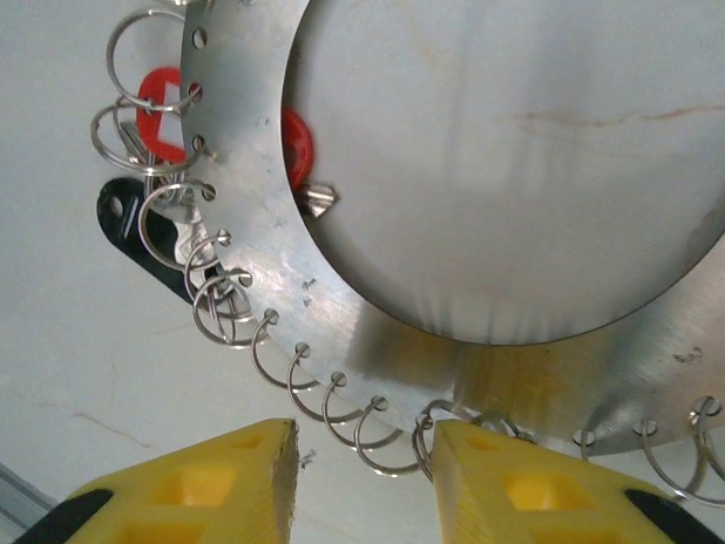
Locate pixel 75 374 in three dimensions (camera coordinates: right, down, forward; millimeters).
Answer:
(-108, 39, 170)

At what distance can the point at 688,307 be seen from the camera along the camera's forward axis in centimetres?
8.4

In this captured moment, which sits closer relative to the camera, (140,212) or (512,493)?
(512,493)

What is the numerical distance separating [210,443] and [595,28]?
0.316 feet

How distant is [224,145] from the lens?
10.7 centimetres

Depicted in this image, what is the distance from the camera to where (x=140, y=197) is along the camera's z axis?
125 millimetres

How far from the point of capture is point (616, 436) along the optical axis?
0.093 m

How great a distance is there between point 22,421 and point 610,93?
244 mm

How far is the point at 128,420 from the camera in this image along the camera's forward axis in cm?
16.7

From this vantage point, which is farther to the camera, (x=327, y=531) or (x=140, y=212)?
(x=327, y=531)

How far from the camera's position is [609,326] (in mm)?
89

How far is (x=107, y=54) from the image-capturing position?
0.357 feet

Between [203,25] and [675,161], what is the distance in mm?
98

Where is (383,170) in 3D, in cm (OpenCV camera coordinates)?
(0.4, -2.2, 10.0)

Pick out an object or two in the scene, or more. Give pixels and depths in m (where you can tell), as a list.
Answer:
- keyring [338,308]
- black tag [134,225]: 0.129 m

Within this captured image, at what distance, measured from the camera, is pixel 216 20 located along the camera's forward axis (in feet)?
0.327

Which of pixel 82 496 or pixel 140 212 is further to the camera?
pixel 140 212

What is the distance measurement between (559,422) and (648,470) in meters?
0.024
